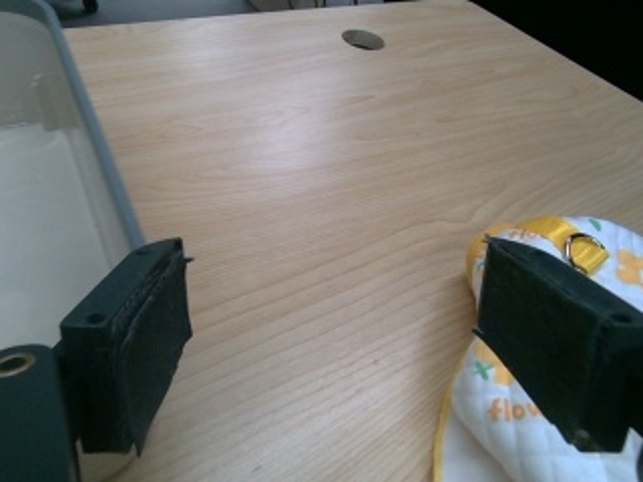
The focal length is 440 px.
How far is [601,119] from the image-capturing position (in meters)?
0.468

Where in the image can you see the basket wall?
(89, 141)

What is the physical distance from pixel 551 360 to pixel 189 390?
0.167m

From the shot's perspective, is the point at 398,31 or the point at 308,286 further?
the point at 398,31

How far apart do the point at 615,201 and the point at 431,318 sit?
0.741 ft

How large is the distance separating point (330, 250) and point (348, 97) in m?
0.189

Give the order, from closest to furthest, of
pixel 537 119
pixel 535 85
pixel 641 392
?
pixel 641 392
pixel 537 119
pixel 535 85

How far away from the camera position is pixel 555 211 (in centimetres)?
34.9

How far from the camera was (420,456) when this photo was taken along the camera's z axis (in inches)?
8.07

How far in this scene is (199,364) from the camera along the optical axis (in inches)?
8.31

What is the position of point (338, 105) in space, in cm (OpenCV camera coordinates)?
(1.4, -12.1, 39.3)

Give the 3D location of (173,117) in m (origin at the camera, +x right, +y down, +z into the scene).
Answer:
(-0.117, -0.098, 0.337)

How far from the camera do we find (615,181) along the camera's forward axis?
15.51 inches

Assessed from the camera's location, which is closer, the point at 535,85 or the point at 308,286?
the point at 308,286

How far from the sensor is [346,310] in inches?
9.83

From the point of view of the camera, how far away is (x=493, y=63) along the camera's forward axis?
1.687ft

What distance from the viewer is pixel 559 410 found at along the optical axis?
7.9 centimetres

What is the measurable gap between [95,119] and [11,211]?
0.379ft
